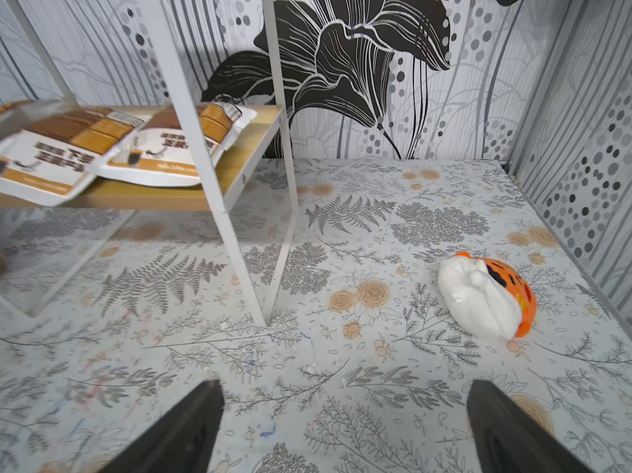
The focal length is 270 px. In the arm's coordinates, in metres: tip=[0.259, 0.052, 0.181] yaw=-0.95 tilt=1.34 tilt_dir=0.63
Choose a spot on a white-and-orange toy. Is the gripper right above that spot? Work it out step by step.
White-and-orange toy: at (485, 297)
Spot straight below the gripper: below the image
Gap right in the image ≈ 0.128 m
Gap up in the image ≈ 0.124 m
Image right, in the arm's axes = (cos(yaw), sin(yaw)) = (cos(-0.95), sin(-0.95)) = (0.582, -0.813)
Image up, in the arm's axes = (-sin(yaw), cos(yaw)) = (0.813, 0.582)
Move = gap right · image right + gap up · image up = 0.128 · (0.582, -0.813) + 0.124 · (0.813, 0.582) = (0.175, -0.032) m
New position = tip + move = (0.259, 0.052) + (0.175, -0.032) = (0.434, 0.020) m
Length of the move = √(0.175² + (-0.032)²) = 0.178 m
Lined up (within 0.02 m)? 0.178 ≥ 0.02, so no
